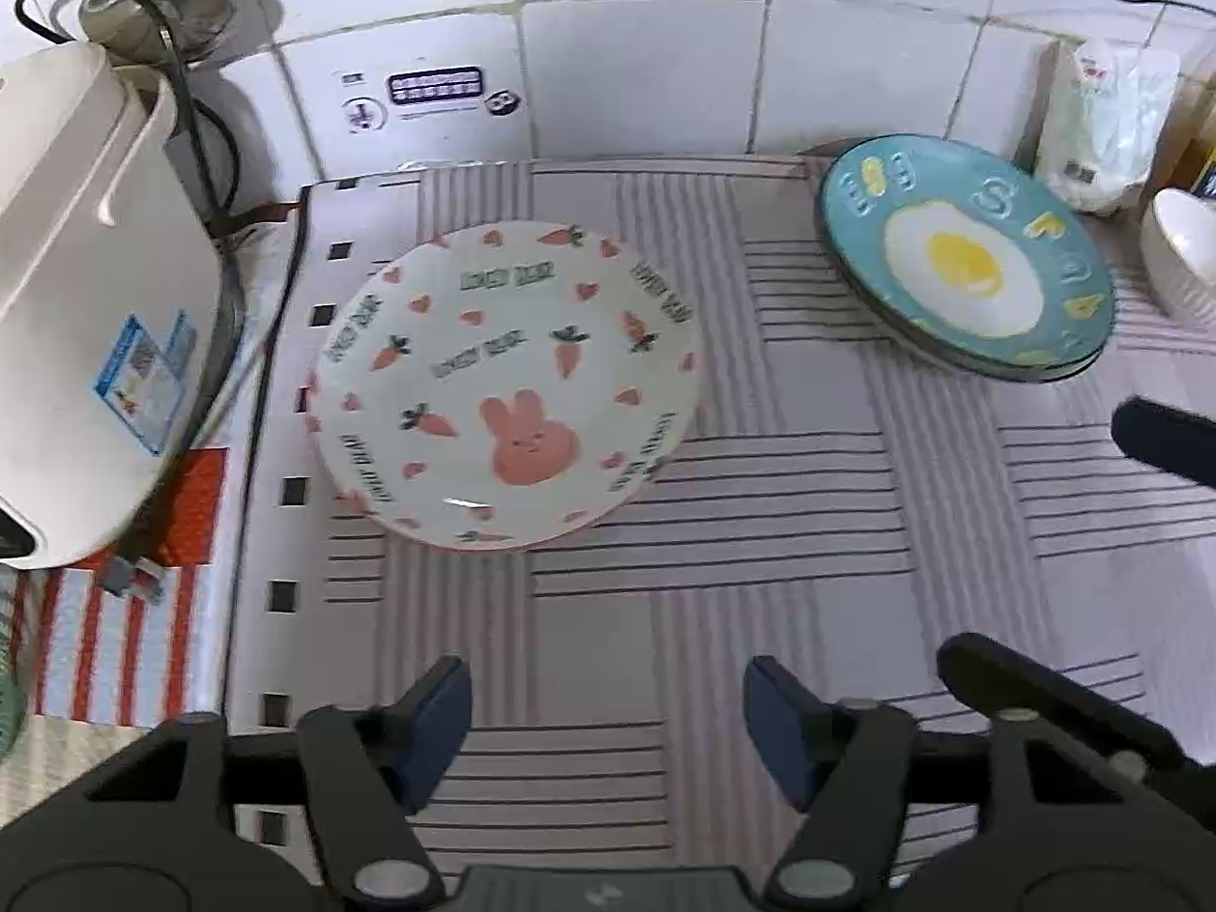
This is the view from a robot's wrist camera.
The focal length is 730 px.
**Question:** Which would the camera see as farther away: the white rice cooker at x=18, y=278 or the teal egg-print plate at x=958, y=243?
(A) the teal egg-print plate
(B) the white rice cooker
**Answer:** (A)

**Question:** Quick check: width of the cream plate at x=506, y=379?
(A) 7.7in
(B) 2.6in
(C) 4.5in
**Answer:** (A)

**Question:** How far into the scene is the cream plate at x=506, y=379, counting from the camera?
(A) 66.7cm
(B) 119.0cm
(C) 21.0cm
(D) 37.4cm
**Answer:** (D)

